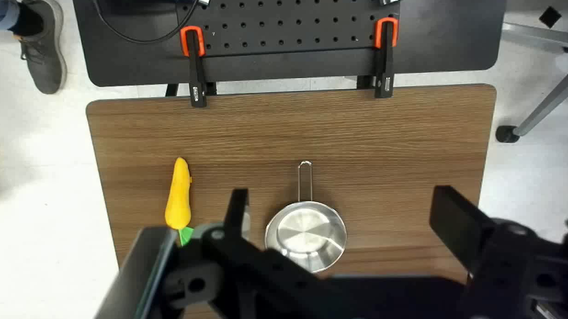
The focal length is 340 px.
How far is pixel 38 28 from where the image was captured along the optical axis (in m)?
1.028

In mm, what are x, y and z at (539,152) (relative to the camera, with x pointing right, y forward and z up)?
(964, 1271, 28)

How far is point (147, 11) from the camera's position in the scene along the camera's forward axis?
0.457 metres

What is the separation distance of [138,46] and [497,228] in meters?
0.482

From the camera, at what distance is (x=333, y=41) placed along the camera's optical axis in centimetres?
47.4

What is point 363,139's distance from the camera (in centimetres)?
53.1

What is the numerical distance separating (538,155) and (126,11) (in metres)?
1.444

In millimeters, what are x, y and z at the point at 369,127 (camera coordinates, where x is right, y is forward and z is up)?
(133, 525, 49)

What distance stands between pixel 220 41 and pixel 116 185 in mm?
284

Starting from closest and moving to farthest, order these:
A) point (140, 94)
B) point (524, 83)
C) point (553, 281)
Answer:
point (553, 281) < point (140, 94) < point (524, 83)

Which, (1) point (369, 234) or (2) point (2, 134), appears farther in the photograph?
(2) point (2, 134)

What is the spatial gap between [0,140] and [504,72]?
5.930 ft

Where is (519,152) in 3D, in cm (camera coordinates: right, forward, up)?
(88.7, 127.0, 2.6)

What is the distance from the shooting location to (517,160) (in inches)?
50.42

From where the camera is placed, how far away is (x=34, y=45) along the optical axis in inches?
41.37

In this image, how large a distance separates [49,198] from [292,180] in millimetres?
1185

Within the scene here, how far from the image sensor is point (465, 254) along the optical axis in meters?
0.135

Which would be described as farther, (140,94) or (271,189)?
(140,94)

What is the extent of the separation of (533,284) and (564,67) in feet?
4.799

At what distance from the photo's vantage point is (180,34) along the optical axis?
18.17 inches

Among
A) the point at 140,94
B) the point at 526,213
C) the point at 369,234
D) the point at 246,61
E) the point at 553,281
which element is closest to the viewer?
the point at 553,281

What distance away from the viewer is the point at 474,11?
473 millimetres

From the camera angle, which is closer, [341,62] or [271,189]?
[341,62]
